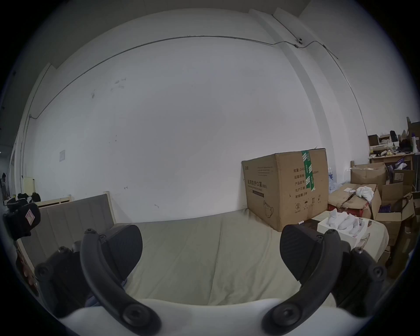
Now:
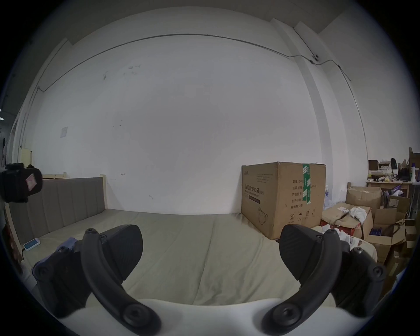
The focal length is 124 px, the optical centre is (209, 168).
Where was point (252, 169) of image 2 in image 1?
[252, 163]
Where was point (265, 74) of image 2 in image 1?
[251, 66]
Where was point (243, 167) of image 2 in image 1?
[242, 162]
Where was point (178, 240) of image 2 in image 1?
[188, 245]
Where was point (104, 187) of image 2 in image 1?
[109, 203]
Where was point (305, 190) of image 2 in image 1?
[308, 177]
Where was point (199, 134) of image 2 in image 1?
[194, 136]
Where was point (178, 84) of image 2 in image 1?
[166, 91]
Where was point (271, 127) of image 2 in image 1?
[265, 118]
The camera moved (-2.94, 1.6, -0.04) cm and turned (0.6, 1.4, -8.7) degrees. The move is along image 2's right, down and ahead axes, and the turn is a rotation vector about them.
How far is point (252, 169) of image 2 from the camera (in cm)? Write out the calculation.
Same point in image 1: (252, 163)
Lens distortion: small
Without the rotation = (252, 163) rotated by (-0.6, -1.4, 8.7) degrees = (249, 171)
Disparity in x = 249 - 252 = -3 px, too small to triangulate
Estimated depth: about 102.3 cm
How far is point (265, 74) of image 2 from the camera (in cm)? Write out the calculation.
Same point in image 1: (251, 66)
Lens distortion: too large to triangulate
Estimated depth: about 134.0 cm
